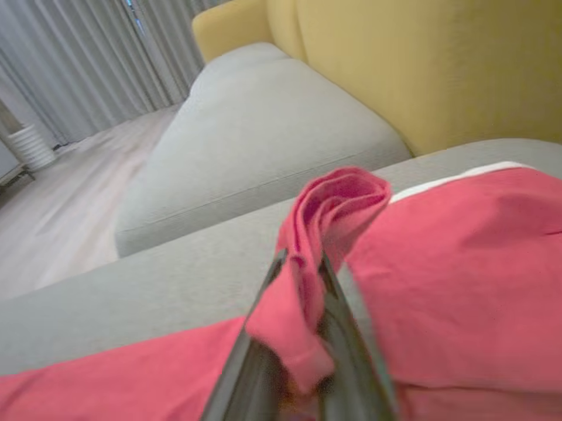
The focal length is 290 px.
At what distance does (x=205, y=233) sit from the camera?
350mm

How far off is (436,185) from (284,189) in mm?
296

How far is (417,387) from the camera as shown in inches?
4.87

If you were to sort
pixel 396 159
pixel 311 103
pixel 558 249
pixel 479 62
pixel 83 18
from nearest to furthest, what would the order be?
pixel 558 249
pixel 479 62
pixel 396 159
pixel 311 103
pixel 83 18

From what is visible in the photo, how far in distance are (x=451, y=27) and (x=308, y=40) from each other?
94.3 centimetres

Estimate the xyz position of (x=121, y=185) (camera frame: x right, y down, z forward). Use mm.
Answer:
(-911, -139, 1711)

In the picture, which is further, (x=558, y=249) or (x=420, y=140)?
(x=420, y=140)

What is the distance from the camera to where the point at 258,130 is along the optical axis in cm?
59.8

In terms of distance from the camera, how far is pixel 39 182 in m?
2.379

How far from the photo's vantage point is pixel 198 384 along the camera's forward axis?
15.6 centimetres

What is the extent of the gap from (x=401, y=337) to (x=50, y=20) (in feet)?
13.051

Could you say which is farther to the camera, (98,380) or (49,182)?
(49,182)

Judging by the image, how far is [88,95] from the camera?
10.520 feet

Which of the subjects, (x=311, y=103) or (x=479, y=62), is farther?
(x=311, y=103)

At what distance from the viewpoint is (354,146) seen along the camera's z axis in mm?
489

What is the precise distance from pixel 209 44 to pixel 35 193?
172.6 centimetres

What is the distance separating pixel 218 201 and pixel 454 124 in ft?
1.278

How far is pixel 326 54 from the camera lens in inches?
38.36

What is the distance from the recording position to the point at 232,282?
247 mm

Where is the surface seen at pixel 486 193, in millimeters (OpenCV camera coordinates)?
(129, -11, 174)

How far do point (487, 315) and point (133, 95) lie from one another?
12.400 ft

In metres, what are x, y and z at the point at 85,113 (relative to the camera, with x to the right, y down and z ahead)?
(-2.114, -1.043, 3.279)

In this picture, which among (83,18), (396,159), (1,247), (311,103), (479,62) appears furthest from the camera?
(83,18)
